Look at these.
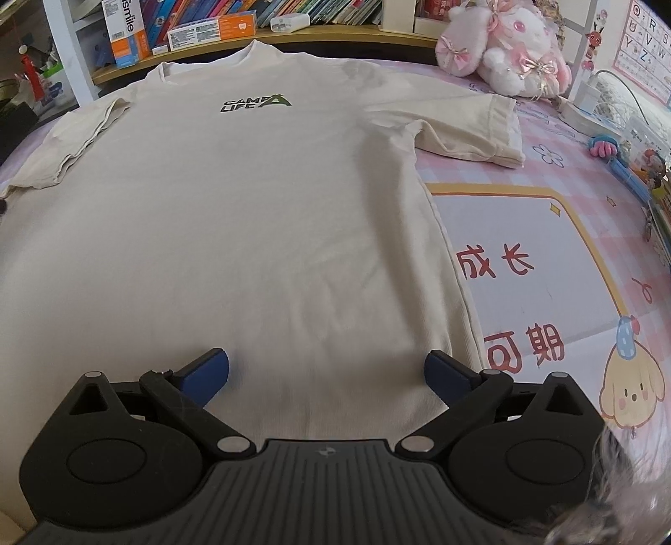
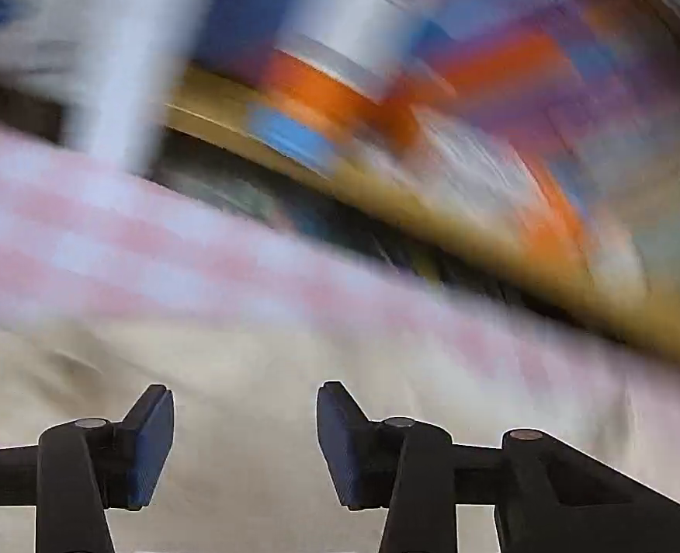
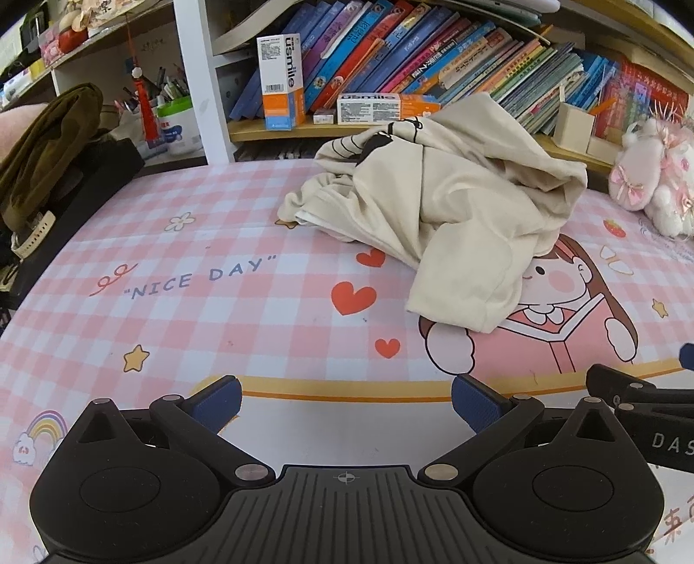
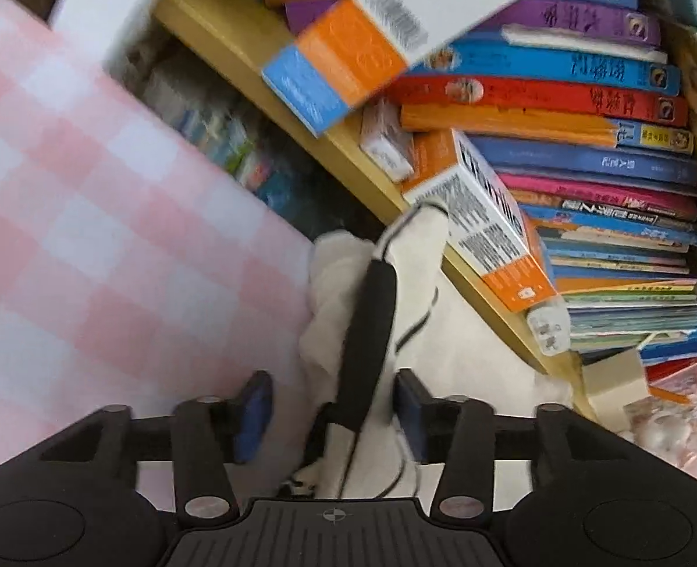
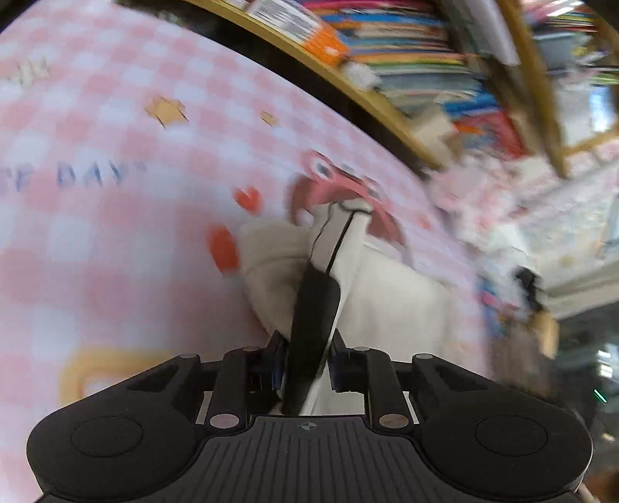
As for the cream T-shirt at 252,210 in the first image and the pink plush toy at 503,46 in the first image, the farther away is the pink plush toy.
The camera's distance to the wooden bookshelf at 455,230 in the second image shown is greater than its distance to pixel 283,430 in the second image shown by 13.3 cm.
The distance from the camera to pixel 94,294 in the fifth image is 12.4 cm.
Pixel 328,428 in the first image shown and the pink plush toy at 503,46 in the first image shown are 50.5 cm apart.
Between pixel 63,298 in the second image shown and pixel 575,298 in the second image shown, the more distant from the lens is pixel 575,298 in the second image shown.
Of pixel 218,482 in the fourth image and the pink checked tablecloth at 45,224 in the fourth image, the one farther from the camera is the pink checked tablecloth at 45,224 in the fourth image.
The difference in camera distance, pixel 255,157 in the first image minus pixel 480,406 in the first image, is 17.7 cm.
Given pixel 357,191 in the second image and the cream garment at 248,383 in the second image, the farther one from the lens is pixel 357,191 in the second image.
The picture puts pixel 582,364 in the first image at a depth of 15.0 cm.
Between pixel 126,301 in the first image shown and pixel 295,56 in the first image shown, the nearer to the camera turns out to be pixel 126,301 in the first image shown.
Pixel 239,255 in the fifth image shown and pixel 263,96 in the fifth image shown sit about 20.0 cm from each other.
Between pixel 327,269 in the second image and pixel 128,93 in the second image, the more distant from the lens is pixel 327,269 in the second image.
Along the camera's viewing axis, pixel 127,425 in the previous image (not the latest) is 8.1 cm out.
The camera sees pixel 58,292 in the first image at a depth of 17.5 cm.
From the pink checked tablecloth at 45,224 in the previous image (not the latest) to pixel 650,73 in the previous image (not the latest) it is 34.1 cm.
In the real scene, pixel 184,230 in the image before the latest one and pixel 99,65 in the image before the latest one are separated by 9.4 cm, point to point.
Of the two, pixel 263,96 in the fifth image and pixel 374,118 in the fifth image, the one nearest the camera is pixel 263,96 in the fifth image.
